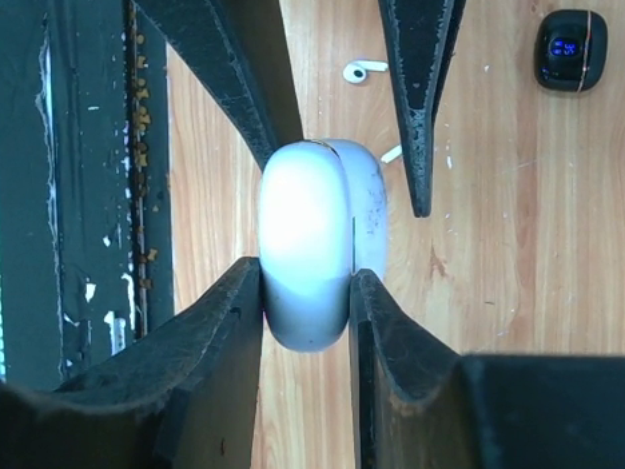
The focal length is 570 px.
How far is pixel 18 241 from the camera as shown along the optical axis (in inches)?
18.60

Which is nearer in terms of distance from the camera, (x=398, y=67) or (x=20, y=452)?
(x=20, y=452)

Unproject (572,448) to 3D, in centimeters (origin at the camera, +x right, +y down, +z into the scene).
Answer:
(1.4, 1.1, 3.1)

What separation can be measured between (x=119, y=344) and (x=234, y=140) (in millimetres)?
191

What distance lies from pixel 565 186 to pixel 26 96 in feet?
1.367

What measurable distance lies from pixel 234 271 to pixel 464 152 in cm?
30.1

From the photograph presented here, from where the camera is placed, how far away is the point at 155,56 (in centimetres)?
44.1

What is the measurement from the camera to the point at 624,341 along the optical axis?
402 millimetres

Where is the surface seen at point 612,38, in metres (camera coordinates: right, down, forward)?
(0.205, -0.134, 0.377)

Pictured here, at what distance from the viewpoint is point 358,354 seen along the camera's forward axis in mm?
91

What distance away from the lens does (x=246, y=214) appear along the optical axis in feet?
1.440

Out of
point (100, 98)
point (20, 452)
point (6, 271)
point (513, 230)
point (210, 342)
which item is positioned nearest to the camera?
point (20, 452)

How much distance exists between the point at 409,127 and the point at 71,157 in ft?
1.246

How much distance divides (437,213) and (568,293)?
0.356ft

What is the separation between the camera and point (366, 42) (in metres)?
0.406

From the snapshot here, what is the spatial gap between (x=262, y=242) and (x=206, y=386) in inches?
2.32

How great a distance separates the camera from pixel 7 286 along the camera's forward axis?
48.0cm

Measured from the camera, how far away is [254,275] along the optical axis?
0.136 metres

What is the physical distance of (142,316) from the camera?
0.472 m

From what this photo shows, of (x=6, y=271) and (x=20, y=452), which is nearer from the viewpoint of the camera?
(x=20, y=452)

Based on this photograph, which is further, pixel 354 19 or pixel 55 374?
pixel 55 374

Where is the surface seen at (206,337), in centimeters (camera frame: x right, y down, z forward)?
(-1.7, 1.7, 9.6)

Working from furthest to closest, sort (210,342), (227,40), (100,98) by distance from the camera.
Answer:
1. (100,98)
2. (227,40)
3. (210,342)
